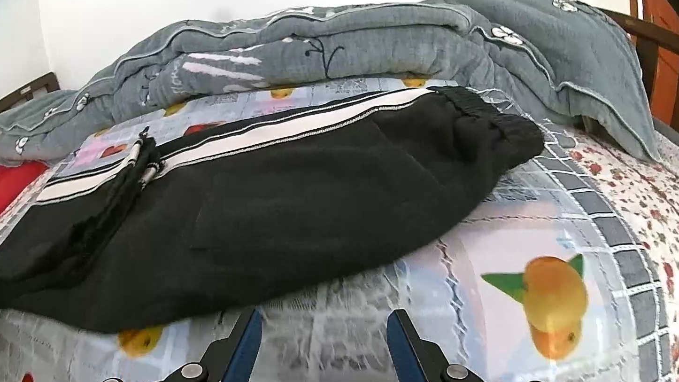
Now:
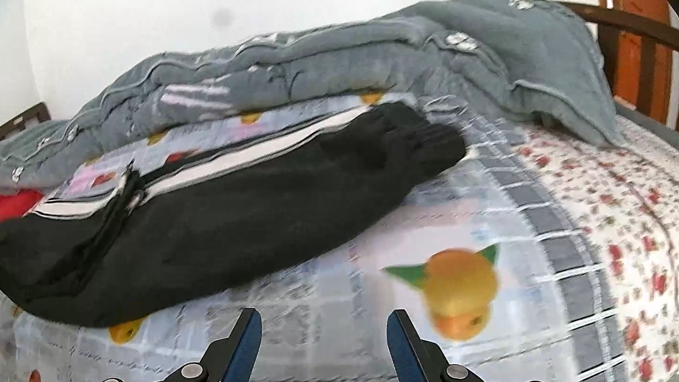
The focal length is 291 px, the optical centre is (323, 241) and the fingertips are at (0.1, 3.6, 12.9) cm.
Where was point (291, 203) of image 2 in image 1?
[344, 190]
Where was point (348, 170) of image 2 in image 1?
[417, 156]
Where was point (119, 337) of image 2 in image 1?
[131, 346]
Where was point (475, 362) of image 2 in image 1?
[564, 381]
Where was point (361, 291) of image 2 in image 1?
[460, 303]
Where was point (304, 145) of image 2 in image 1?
[357, 123]
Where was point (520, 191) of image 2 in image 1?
[587, 198]
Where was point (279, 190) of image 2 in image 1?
[328, 173]
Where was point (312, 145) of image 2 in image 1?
[366, 123]
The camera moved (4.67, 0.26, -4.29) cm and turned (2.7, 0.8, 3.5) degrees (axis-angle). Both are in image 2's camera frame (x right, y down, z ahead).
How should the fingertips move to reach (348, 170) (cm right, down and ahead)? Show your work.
Same point in image 1: (417, 156)
Lens distortion: too large to triangulate
Depth by eye ≈ 26.1 cm
Right of the camera = (x - centre x) · depth / focal length = (348 - 323) · 26.1 / 291 = 2.2 cm
Down from the camera = (y - centre y) · depth / focal length = (170 - 241) · 26.1 / 291 = -6.4 cm
From the fingertips = (right, down, depth) - fingertips = (2.2, -6.4, 26.1) - (0.1, 3.6, 12.9) = (2.1, -10.0, 13.2) cm
Between the fingers? no
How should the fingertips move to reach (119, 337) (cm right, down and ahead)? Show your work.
Same point in image 1: (131, 346)
Lens distortion: significant, but it mostly cancels in the depth
Corrected for the turn = (131, 346) rotated by (-2.7, -0.8, -3.5) degrees = (129, 375)
Shift in y = 375 - 337 = 38 px
Pixels from centre = 375 - 241 = 134 px
Depth = (focal length · move down - pixels from centre · move ahead) / shift = (291 · 0.26 - 134 · (-4.29)) / 38 = (75.66 - (-574.86)) / 38 = 650.52 / 38 = 17.1 cm
Right of the camera ≈ -15.5 cm
Down from the camera ≈ 7.2 cm
From the fingertips = (right, down, depth) - fingertips = (-15.5, 7.2, 17.1) - (0.1, 3.6, 12.9) = (-15.6, 3.6, 4.2) cm
Between the fingers? no
